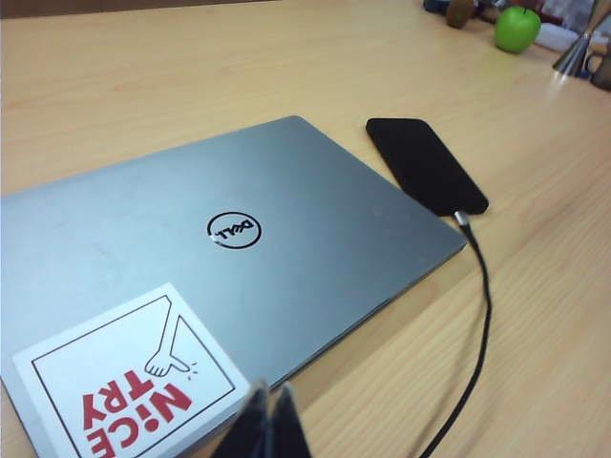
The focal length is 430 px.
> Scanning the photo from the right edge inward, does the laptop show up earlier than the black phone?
no
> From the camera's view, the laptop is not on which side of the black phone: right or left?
right
